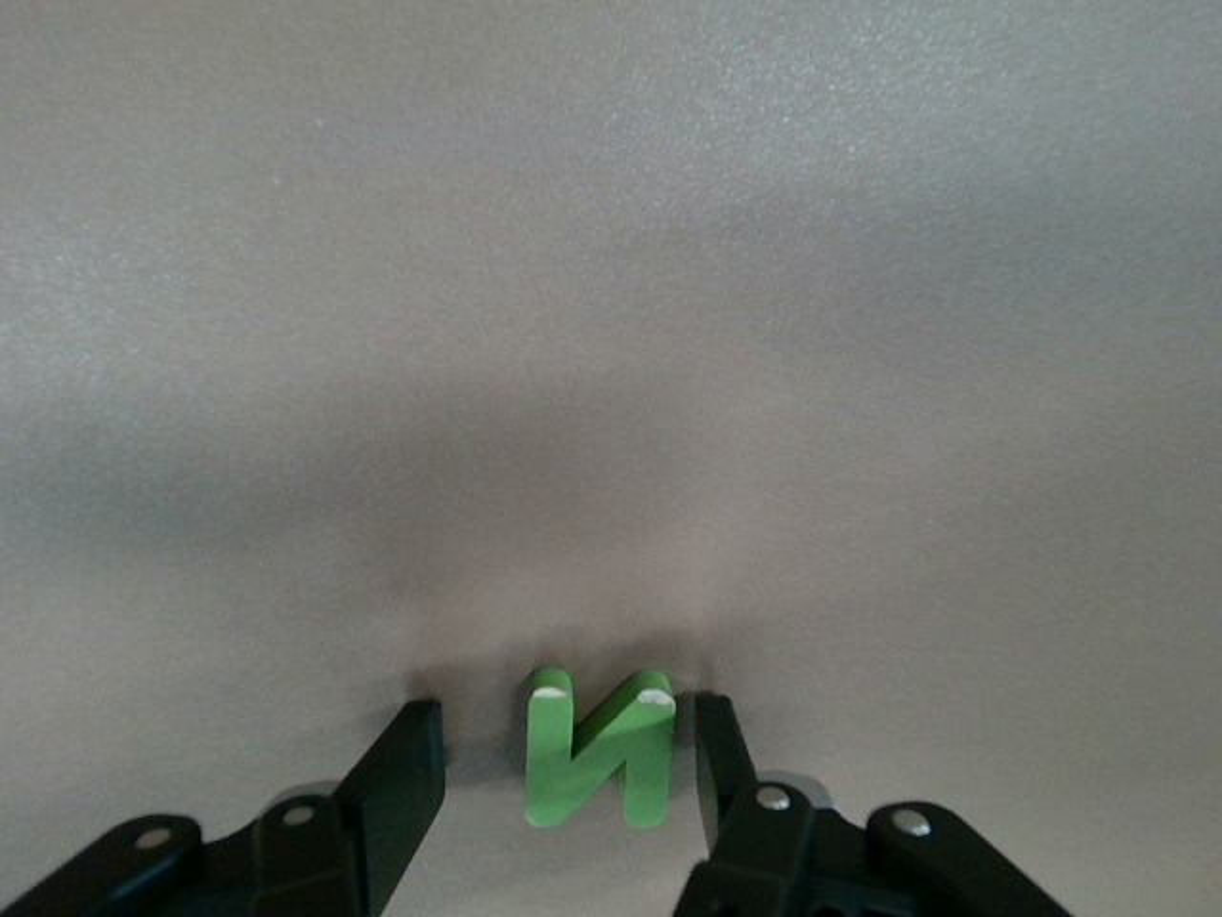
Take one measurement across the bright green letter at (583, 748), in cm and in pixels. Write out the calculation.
Real size ≈ 2.9 cm
Edge pixels: (528, 747), (671, 750)
Apparent size = √((671 − 528)² + (750 − 747)²) = 143 px
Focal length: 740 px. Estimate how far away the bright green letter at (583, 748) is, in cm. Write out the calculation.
Distance from the camera = focal length × real size ÷ apparent size = 740 × 2.9 ÷ 143 = 15.0 cm
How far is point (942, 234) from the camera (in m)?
0.139
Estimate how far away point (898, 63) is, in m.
0.131
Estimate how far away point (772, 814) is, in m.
0.109
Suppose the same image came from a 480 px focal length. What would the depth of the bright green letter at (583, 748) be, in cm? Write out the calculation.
Distance from the camera = focal length × real size ÷ apparent size = 480 × 2.9 ÷ 143 = 9.7 cm
